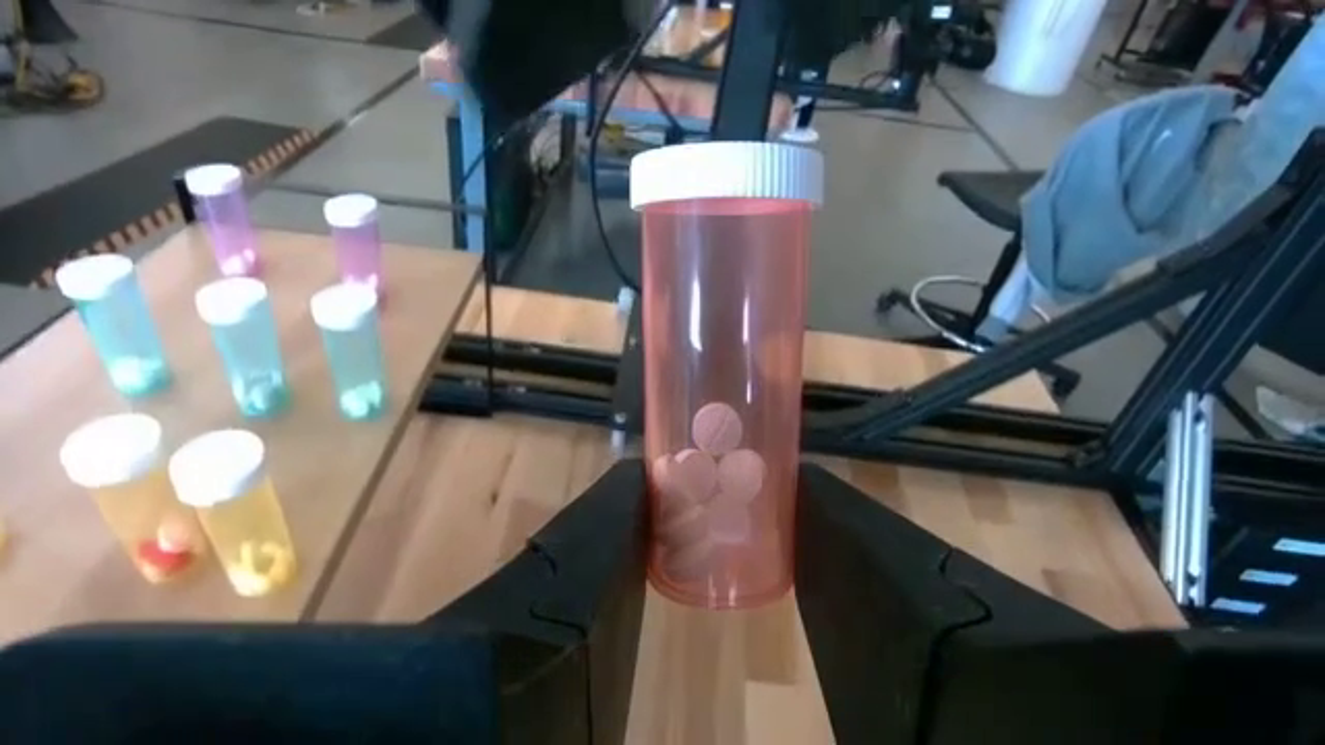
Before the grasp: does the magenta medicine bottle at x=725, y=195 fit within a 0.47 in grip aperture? No.
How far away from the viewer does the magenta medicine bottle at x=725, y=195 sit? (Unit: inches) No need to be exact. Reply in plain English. Somewhere near 3 in.
